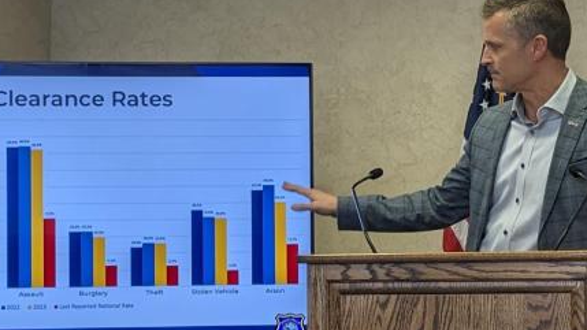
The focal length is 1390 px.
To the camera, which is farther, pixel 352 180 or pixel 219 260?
pixel 352 180

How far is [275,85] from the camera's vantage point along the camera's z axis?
12.4 ft

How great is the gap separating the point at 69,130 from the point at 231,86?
44 cm

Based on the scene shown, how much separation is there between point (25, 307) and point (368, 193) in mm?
1347

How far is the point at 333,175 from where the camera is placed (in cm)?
458

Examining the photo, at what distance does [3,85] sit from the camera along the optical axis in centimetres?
367

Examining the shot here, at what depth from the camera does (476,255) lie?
2.36 meters

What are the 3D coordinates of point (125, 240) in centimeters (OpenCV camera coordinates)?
(-44, 20, 370)

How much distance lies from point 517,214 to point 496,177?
0.11 meters

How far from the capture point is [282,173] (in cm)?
376

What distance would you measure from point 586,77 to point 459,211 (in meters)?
1.05

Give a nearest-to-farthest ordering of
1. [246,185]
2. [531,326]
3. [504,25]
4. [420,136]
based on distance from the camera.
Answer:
[531,326] → [504,25] → [246,185] → [420,136]

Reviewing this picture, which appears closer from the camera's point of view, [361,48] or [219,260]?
[219,260]

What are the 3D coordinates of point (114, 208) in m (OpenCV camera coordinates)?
(-0.47, 0.12, 3.71)

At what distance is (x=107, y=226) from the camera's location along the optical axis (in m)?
3.70

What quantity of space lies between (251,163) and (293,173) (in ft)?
0.38

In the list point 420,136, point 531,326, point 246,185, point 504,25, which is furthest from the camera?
point 420,136

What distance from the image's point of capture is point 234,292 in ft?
12.2

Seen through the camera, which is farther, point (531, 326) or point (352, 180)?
point (352, 180)

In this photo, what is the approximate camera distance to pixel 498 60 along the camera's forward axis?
125 inches

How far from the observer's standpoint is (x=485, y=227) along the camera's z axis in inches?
121

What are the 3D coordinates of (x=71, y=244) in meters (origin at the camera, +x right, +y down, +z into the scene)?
(-0.58, 0.21, 3.67)

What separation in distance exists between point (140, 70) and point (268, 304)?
71cm
